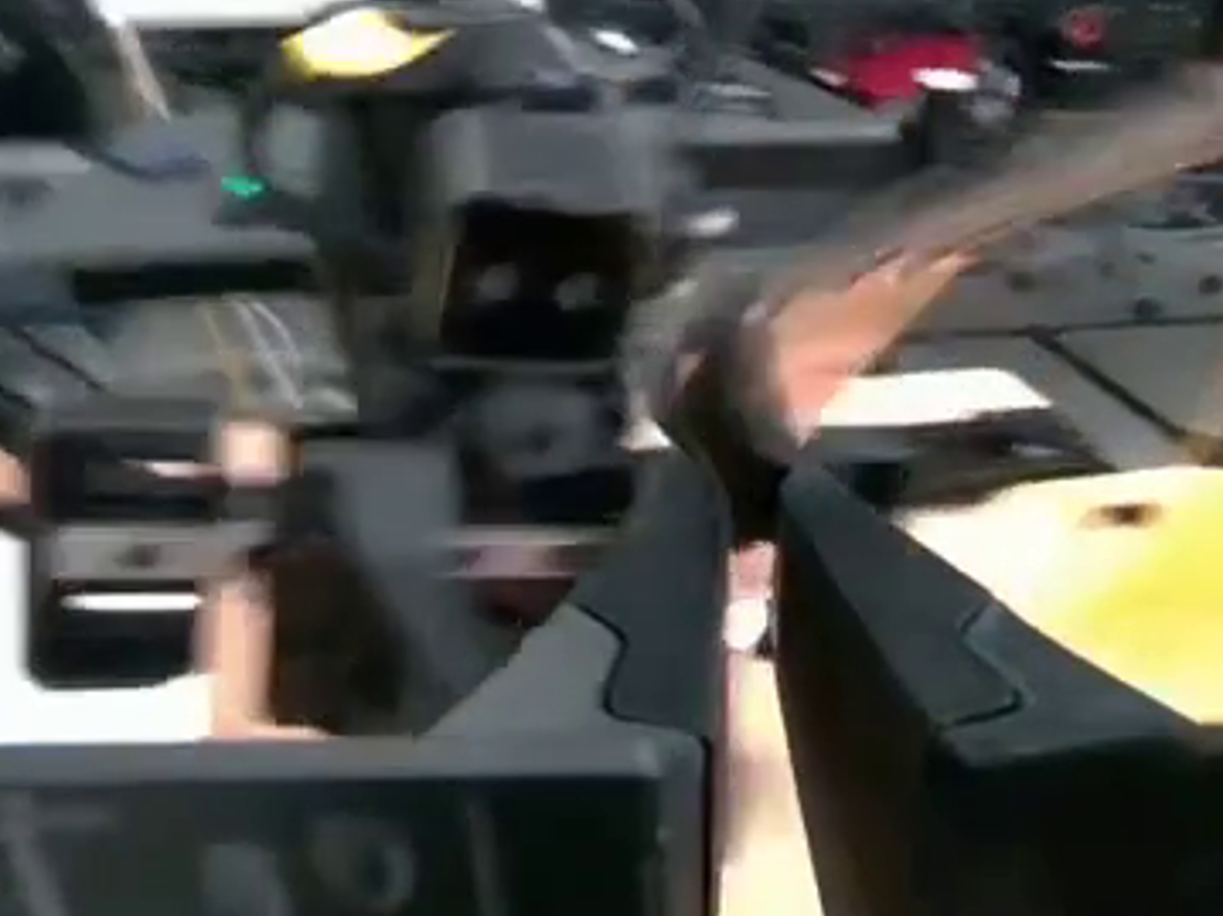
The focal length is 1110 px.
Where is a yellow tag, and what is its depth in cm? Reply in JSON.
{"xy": [352, 45], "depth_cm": 26.2}
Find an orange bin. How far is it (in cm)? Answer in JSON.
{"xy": [1200, 580], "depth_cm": 51.6}
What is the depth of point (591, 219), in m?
0.222
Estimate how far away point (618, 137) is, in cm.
24.0
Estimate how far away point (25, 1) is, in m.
3.257
